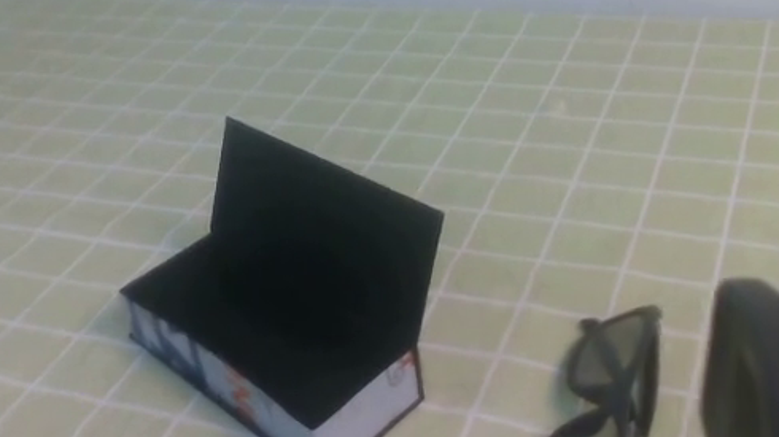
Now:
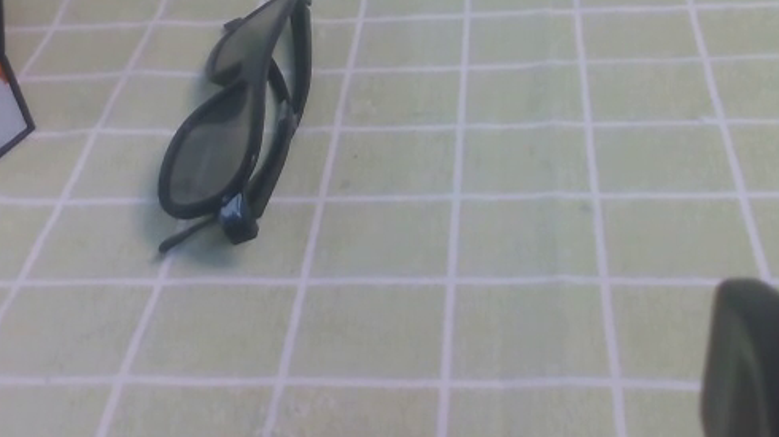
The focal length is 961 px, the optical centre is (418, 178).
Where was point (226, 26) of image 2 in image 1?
[583, 323]
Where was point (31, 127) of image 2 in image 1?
[421, 398]
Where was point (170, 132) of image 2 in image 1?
[533, 432]
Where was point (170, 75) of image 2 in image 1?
[533, 364]
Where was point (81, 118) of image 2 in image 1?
[460, 396]
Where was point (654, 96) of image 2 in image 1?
out of view
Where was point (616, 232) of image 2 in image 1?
out of view
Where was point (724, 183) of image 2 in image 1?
out of view
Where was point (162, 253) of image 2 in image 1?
out of view
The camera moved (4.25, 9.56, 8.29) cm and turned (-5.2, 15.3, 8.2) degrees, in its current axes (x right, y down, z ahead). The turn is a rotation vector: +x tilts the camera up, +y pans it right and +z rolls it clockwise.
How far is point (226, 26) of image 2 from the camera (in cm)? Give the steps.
Match in image 1: (583, 323)
Lens distortion: small
Without the rotation = (583, 323) rotated by (5.2, -15.3, -8.2) degrees = (337, 227)
Shift in y = 227 - 26 = 201 px
Pixels from centre = 227 - 178 = 49 px
Depth = (focal length × move down - pixels from centre × move ahead) / shift = (961 × 9.56 - 49 × 8.29) / 201 = (9187.16 - 406.21) / 201 = 8780.95 / 201 = 43.7 cm
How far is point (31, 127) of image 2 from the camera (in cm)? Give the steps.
Match in image 1: (421, 398)
Lens distortion: small
Without the rotation = (421, 398) rotated by (5.2, -15.3, -8.2) degrees = (187, 329)
Shift in y = 329 - 127 = 202 px
Pixels from centre = 329 - 178 = 151 px
Depth = (focal length × move down - pixels from centre × move ahead) / shift = (961 × 9.56 - 151 × 8.29) / 202 = (9187.16 - 1251.79) / 202 = 7935.37 / 202 = 39.3 cm
